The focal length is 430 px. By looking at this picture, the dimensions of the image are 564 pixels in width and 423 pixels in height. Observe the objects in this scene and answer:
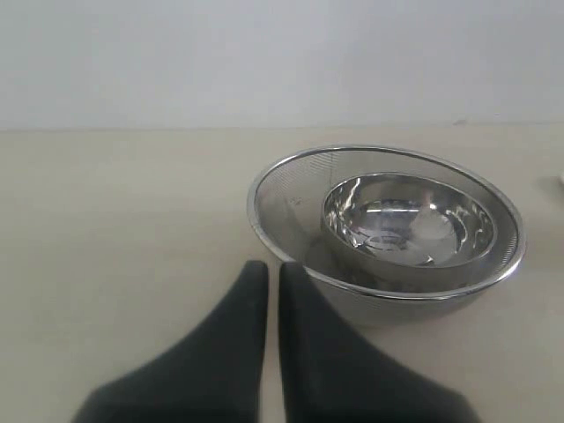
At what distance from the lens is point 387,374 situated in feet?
0.20

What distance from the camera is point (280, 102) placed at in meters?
0.66

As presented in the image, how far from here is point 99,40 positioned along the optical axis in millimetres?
589

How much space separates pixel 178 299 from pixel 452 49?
51.7 cm

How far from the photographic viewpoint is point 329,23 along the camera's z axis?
0.60 m

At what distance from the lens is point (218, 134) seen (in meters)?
0.66

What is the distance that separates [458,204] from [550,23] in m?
0.41

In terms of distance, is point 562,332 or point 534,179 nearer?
point 562,332

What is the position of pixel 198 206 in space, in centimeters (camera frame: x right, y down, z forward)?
(-9.2, 1.6, 48.8)

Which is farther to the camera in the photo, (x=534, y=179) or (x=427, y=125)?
(x=427, y=125)

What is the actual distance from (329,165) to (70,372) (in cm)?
28.0

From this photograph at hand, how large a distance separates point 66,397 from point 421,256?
0.30m

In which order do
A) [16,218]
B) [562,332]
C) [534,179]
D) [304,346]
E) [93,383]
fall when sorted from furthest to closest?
[534,179] > [16,218] > [562,332] > [93,383] > [304,346]

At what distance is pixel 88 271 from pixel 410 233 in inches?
11.70

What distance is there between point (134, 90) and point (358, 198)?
0.39 m

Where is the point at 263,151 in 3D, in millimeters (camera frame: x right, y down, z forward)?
(-23, -57, 607)

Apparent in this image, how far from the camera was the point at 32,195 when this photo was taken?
0.51m

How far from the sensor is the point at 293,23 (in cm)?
59.4

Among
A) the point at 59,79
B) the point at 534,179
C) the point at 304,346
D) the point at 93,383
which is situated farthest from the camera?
the point at 59,79

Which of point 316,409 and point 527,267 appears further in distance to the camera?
point 527,267

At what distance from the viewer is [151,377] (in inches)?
2.43

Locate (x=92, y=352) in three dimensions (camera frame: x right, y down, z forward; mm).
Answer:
(-138, 117, 321)

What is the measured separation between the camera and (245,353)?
0.229 feet
